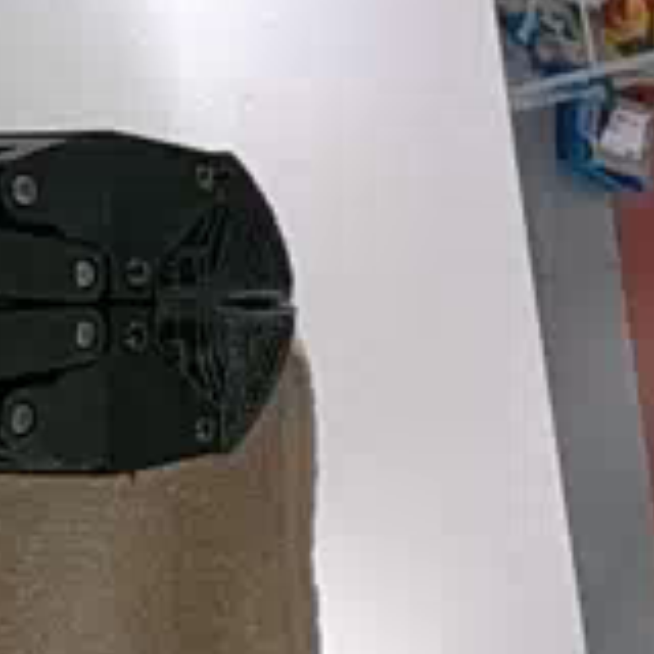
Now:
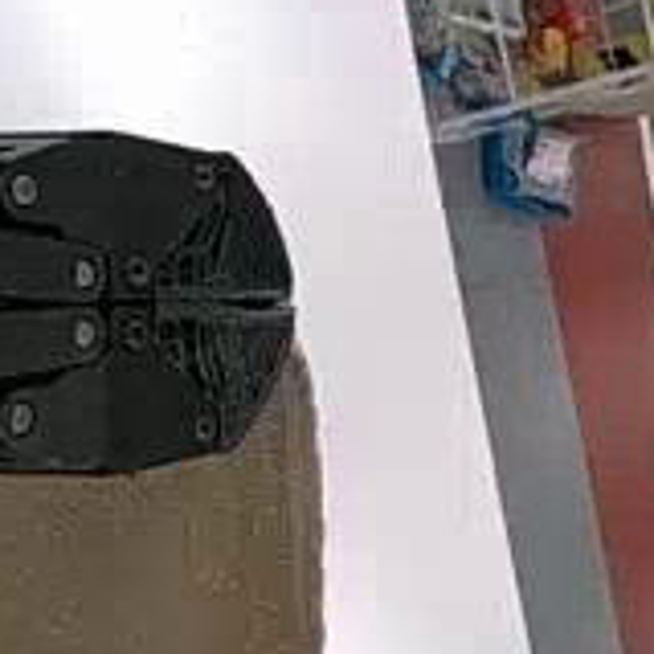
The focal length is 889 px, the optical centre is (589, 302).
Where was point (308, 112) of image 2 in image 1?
[381, 41]
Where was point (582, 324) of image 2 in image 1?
[649, 301]
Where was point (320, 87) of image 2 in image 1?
[395, 17]
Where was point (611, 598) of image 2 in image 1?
out of view
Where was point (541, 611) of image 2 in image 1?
[593, 585]
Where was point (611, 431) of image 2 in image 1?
out of view
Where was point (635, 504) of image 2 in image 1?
out of view
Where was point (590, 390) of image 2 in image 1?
out of view
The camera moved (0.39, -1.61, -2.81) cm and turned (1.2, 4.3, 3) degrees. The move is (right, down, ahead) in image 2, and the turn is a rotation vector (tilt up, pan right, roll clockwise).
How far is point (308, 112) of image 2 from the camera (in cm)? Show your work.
In image 1: (381, 41)
Lens distortion: small
Without the rotation = (381, 41) rotated by (-1.2, -4.3, -3) degrees = (297, 69)
Parallax in y = 69 - 112 = -43 px
Pixels from centre = 69 - 302 = -233 px
Depth = (focal length * move down - pixels from centre * move ahead) / parallax = (889 * (-1.61) - (-233) * (-2.81)) / (-43) = (-1431.29 - 654.73) / (-43) = -2086.02 / (-43) = 48.5 cm
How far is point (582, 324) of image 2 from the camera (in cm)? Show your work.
In image 1: (649, 301)
Lens distortion: small
Without the rotation = (649, 301) rotated by (-1.2, -4.3, -3) degrees = (583, 318)
Parallax in y = 318 - 324 = -6 px, too small to triangulate
Estimated depth: about 253.1 cm
